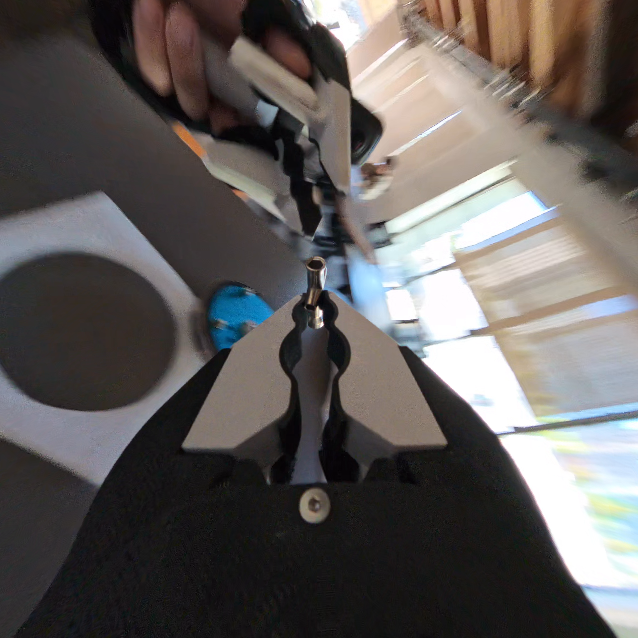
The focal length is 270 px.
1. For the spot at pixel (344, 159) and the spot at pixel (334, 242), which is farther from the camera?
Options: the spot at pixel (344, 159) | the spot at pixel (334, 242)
the spot at pixel (334, 242)
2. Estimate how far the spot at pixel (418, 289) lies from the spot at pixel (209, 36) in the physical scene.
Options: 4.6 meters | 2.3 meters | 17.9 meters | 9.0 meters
4.6 meters
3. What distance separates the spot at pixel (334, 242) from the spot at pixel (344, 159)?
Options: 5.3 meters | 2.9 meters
2.9 meters
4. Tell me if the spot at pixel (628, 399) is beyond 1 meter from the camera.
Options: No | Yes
Yes
